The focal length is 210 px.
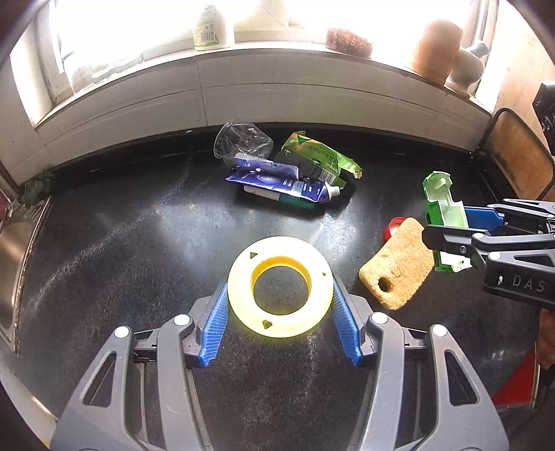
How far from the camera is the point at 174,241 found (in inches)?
9.82

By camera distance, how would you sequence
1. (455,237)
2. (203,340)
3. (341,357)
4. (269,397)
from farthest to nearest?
(341,357) → (269,397) → (455,237) → (203,340)

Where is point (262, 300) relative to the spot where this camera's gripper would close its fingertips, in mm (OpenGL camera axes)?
(-17, -46, -85)

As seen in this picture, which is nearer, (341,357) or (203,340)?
(203,340)

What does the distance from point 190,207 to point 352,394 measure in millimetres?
307

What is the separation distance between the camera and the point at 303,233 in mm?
263

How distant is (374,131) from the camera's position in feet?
1.13

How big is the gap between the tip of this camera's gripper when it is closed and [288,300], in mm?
98

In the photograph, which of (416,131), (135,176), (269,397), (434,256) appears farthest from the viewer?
(416,131)

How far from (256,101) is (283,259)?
0.931 feet

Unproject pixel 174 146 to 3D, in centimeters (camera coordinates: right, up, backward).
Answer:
(-18.7, 14.1, -33.3)

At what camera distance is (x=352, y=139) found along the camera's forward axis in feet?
1.16

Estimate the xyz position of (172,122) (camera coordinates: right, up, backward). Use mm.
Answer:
(-186, 178, -307)

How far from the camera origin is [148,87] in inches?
9.50

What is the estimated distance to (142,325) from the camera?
187 mm

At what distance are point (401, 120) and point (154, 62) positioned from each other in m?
0.45

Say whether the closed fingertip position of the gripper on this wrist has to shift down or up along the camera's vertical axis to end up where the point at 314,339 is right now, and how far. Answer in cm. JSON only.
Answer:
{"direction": "down", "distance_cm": 8.3}

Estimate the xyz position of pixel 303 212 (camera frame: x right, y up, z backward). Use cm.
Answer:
(3.3, 1.6, -28.1)

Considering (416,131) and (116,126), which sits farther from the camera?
(416,131)

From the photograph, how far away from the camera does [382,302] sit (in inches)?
7.66

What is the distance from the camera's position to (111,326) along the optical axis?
17.8cm

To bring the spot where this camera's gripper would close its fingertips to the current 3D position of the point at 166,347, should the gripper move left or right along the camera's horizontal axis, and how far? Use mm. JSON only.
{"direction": "left", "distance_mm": 39}

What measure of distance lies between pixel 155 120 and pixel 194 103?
0.08 meters

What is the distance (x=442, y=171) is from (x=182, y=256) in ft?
1.73

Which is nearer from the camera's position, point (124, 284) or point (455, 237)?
point (455, 237)

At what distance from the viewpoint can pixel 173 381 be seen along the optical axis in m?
0.04

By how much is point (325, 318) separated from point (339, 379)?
70mm
